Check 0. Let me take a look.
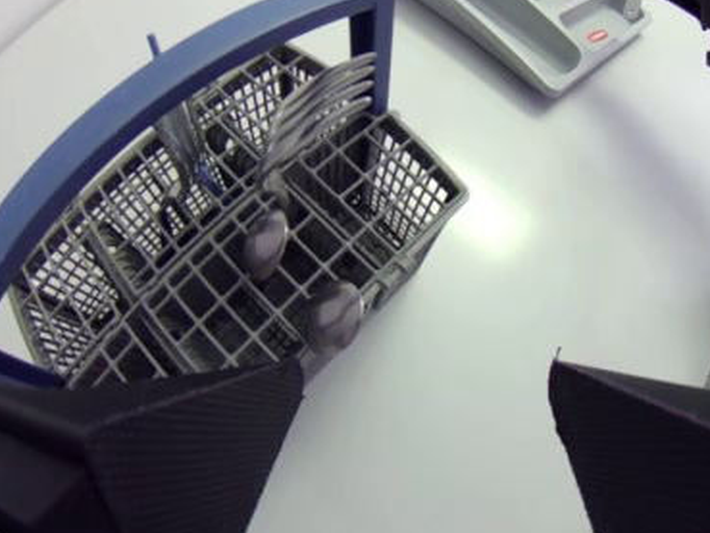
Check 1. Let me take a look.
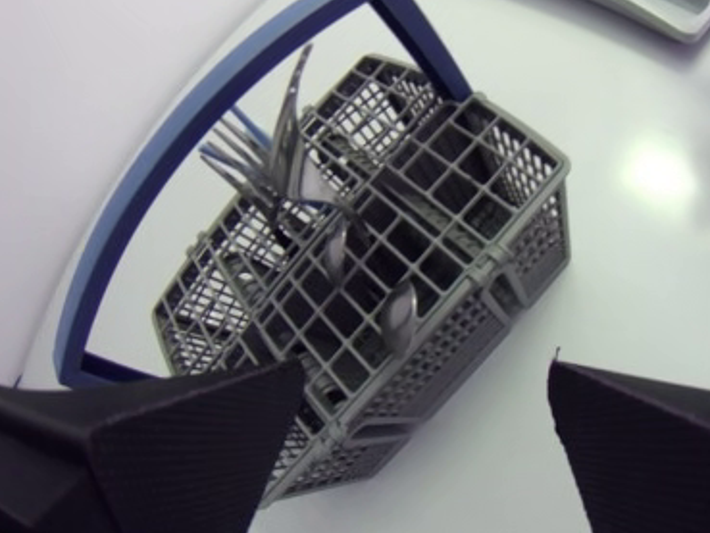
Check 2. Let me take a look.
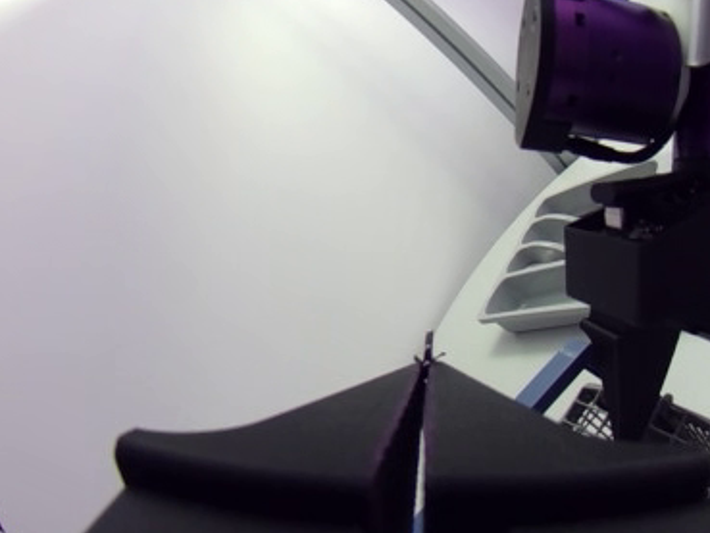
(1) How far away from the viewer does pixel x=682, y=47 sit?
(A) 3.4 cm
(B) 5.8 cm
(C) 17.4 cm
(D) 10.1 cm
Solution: D
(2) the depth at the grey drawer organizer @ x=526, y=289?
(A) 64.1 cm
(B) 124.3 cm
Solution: A
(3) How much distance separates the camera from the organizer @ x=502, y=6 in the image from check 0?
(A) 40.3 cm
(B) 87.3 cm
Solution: A
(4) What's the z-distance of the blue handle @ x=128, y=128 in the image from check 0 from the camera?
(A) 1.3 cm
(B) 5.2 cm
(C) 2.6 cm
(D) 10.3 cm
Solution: D
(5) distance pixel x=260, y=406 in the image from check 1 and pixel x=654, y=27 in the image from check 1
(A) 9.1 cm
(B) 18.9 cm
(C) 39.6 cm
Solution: C
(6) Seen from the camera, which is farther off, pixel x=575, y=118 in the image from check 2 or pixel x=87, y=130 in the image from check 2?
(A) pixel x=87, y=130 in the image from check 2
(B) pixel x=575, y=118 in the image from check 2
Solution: A
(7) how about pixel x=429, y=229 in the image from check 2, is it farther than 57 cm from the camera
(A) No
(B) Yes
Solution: B
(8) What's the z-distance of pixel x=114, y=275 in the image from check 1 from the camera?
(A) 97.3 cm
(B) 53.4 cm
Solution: B
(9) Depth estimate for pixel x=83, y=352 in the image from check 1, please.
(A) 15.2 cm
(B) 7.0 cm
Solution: A
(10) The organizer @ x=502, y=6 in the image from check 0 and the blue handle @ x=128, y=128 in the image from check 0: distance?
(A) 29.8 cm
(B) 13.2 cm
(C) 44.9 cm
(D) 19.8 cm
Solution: C
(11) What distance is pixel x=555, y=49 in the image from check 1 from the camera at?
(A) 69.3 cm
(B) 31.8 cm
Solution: B
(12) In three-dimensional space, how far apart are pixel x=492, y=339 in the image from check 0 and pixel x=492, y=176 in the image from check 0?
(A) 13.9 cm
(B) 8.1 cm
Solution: A
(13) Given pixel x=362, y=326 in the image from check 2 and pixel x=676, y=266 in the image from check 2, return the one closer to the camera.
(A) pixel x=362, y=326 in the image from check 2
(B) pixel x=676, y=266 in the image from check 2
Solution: B
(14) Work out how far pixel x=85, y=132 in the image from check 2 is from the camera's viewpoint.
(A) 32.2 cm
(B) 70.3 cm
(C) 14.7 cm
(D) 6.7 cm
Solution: B
